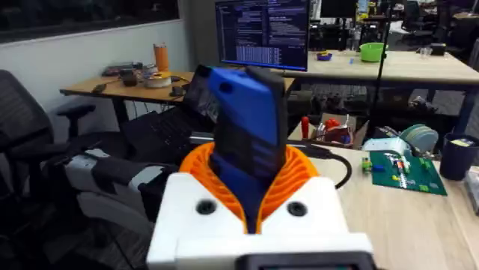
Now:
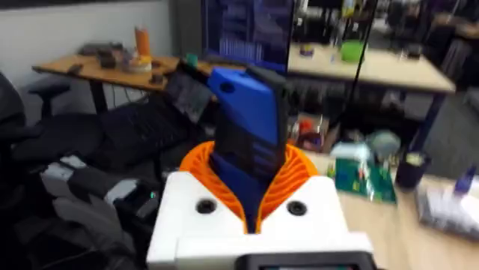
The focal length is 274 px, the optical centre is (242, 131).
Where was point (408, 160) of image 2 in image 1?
[454, 142]
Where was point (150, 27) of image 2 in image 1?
[168, 45]
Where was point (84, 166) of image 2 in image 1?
[108, 156]
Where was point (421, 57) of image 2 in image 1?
[446, 54]
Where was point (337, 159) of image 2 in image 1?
[371, 153]
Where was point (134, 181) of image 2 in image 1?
[159, 167]
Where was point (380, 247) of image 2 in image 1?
[434, 239]
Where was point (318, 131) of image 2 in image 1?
[346, 128]
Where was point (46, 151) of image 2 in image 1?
hidden
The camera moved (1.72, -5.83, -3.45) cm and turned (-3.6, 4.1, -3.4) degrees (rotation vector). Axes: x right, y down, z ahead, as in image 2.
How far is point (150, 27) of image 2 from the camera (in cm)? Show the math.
Same point in image 1: (168, 45)
Lens distortion: small
Without the rotation = (168, 45) rotated by (3.6, -4.1, 3.4) degrees = (151, 18)
Disparity in y = 18 - 27 = -9 px, too small to triangulate
Depth ≈ 300.3 cm
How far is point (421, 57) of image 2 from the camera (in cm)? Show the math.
Same point in image 1: (446, 54)
Lens distortion: small
Without the rotation = (446, 54) rotated by (3.6, -4.1, 3.4) degrees = (425, 51)
Disparity in y = 51 - 57 = -6 px, too small to triangulate
Depth ≈ 256.1 cm
